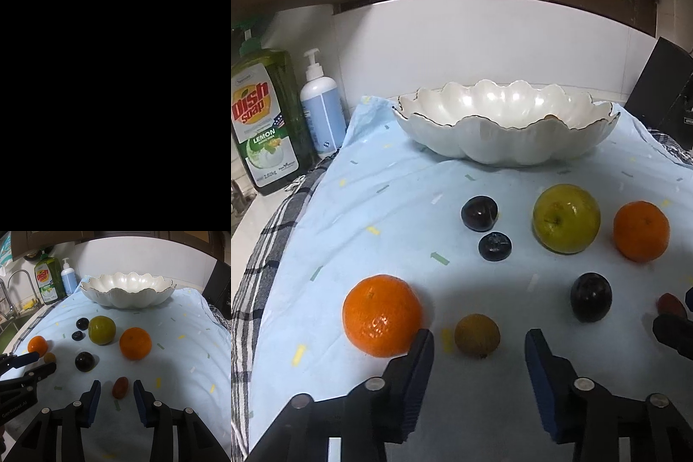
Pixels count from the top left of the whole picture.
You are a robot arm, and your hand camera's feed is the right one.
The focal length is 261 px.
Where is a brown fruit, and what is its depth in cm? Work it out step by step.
Position in the image: (477, 334)
Endpoints: (454, 330), (500, 341)
Size in pixels = sqrt((500 - 454)**2 + (341 - 330)**2) = 47 px
True size ~ 2.4 cm
Distance = focal length * true size / size in pixels = 261 * 2.4 / 47 = 13.3 cm
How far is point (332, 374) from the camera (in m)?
0.121
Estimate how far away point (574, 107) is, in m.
0.325
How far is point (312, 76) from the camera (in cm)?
23.8
